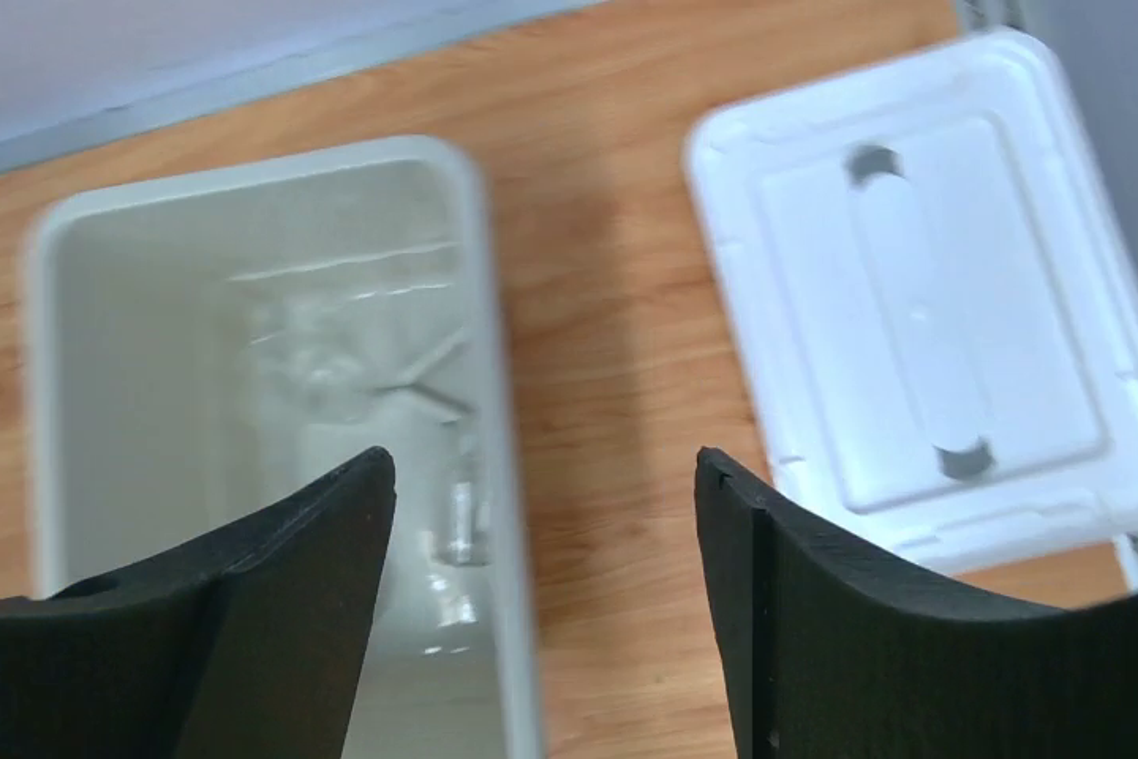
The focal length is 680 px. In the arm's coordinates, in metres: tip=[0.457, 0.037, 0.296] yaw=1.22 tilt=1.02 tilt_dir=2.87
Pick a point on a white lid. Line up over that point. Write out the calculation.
White lid: at (936, 302)
Where the gripper would land: (620, 471)
Gap right in the picture: about 0.187 m
Gap up in the picture: about 0.097 m
Picture right, in the arm's axes = (cos(yaw), sin(yaw)) = (cos(1.22), sin(1.22)) = (0.344, 0.939)
Picture up, in the arm's axes = (-sin(yaw), cos(yaw)) = (-0.939, 0.344)
Move = gap right * picture right + gap up * picture up = 0.187 * (0.344, 0.939) + 0.097 * (-0.939, 0.344) = (-0.027, 0.209) m
New position = tip + move = (0.457, 0.037) + (-0.027, 0.209) = (0.430, 0.246) m
Length of the move = sqrt((-0.027)^2 + 0.209^2) = 0.211 m
Lined up already (within 0.02 m)? 0.211 >= 0.02, so no
